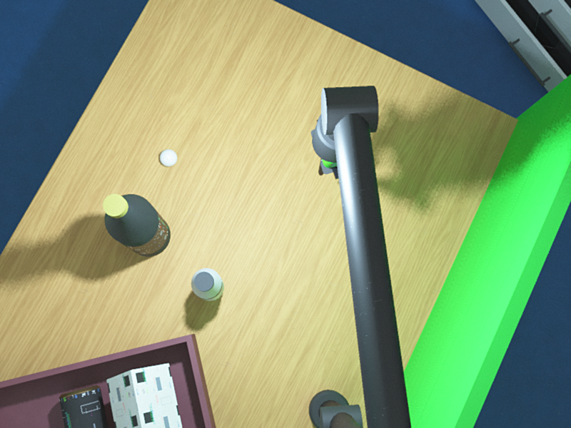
Seen from the camera, of point <440, 29> and the ball at <168, 158> the further one is point <440, 29>.
From the ball at <168, 158> to the bottle at <136, 224> it is 24.4 centimetres.
Point <381, 376> appears at a camera distance of 62.0 centimetres.
The camera sees the bottle at <136, 224> at a depth of 98.2 centimetres.
